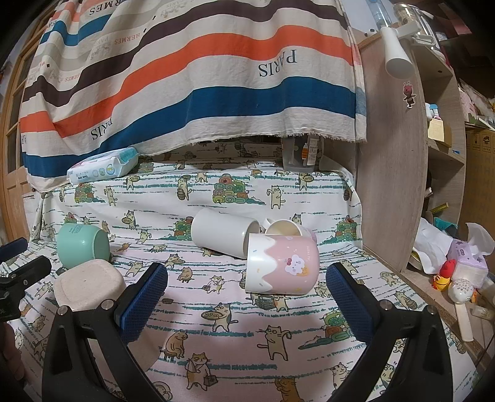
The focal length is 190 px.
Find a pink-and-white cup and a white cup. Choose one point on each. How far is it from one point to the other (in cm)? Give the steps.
Pink-and-white cup: pixel (282, 264), depth ≈ 21.6 cm
White cup: pixel (224, 233), depth ≈ 32.9 cm
Gap across the image ≈ 8.5 cm
Depth gap = 32.9 − 21.6 = 11.3 cm
Straight-line distance = √(gap across the image² + depth gap²) = √(8.5² + 11.3²) = 14.1 cm
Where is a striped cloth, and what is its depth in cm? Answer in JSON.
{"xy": [153, 76], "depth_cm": 33.7}
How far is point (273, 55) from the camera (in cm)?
32.5
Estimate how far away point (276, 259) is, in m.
0.22
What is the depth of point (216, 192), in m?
0.40
